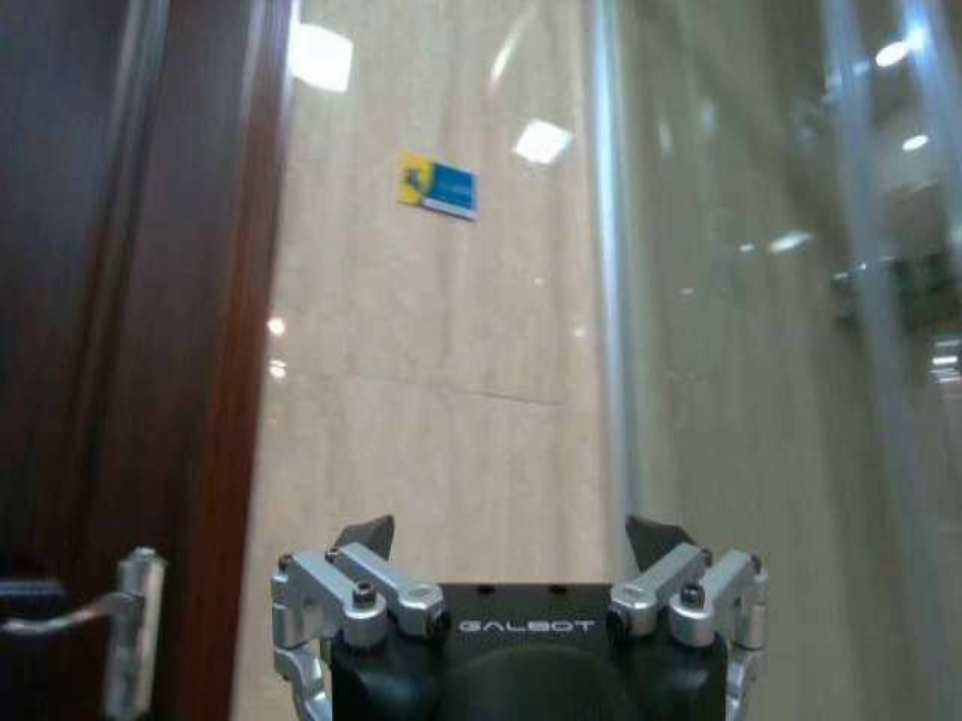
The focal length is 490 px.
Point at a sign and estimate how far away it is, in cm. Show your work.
Location: (436, 187)
Endpoints: (400, 176), (474, 194)
Apparent span = sqrt((474 - 400)^2 + (194 - 176)^2) = 76 px
Physical span: about 11.6 cm
Depth = focal length * physical span / apparent span = 490 * 11.6 / 76 = 74.8 cm
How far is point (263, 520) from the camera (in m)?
0.565
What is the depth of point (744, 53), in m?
0.623
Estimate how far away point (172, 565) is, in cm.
60.5
